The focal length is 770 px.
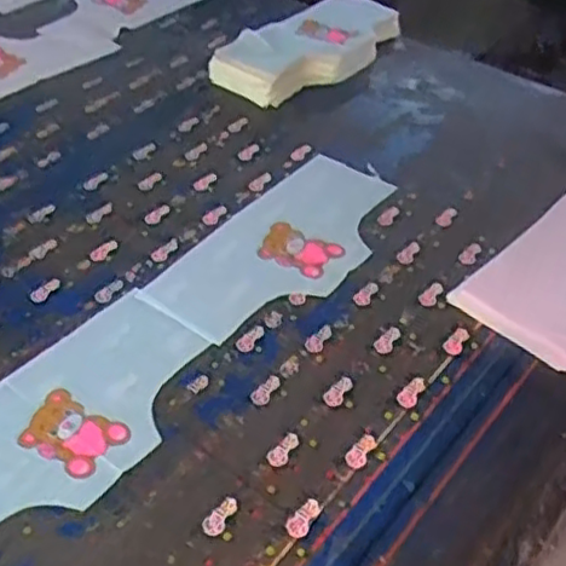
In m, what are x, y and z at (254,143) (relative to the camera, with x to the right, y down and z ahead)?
(-0.035, -0.174, 0.965)

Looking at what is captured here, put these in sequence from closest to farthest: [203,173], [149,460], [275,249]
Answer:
[149,460] < [275,249] < [203,173]

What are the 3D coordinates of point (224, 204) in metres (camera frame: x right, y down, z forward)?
(-0.066, -0.088, 0.872)

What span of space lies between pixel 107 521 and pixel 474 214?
1.668 feet

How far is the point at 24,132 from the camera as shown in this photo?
3.273ft

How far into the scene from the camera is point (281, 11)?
1.262m

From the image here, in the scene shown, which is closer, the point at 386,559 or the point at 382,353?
the point at 386,559

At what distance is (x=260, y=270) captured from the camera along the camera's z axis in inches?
31.04

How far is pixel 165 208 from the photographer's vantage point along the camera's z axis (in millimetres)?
866

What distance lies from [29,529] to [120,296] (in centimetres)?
25.2

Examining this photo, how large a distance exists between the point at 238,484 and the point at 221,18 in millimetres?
860

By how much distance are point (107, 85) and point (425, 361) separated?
2.143 feet

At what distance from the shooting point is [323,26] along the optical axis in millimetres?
1130

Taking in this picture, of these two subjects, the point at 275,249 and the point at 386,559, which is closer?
the point at 386,559

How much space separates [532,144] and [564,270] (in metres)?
0.370

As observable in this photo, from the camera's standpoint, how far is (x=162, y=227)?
0.845 metres

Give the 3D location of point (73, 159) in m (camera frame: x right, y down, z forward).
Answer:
(-0.255, -0.151, 0.948)

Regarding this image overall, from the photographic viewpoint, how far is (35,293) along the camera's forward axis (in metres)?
0.772

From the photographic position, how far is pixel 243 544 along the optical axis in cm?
56.9

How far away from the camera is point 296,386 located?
2.217 ft

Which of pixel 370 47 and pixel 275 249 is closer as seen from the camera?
pixel 275 249

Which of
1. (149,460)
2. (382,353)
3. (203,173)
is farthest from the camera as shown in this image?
(203,173)

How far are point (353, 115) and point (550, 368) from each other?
477 mm
